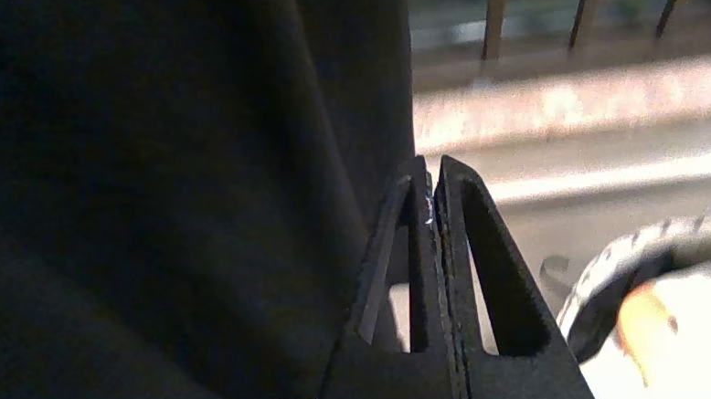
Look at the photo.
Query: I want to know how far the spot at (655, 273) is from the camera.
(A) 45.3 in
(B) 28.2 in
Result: (B) 28.2 in
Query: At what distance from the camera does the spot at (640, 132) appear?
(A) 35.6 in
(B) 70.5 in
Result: (A) 35.6 in
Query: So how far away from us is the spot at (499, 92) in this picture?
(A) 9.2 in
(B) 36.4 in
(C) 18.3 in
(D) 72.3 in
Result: (B) 36.4 in
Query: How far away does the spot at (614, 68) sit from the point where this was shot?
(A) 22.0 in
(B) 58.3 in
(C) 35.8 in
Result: (C) 35.8 in
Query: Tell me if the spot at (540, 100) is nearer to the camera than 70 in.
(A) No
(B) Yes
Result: (B) Yes
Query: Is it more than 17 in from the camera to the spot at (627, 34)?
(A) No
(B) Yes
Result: (B) Yes
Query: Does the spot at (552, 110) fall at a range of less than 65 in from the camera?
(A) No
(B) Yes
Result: (B) Yes
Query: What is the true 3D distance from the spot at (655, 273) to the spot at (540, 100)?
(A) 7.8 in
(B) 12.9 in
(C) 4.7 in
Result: (B) 12.9 in
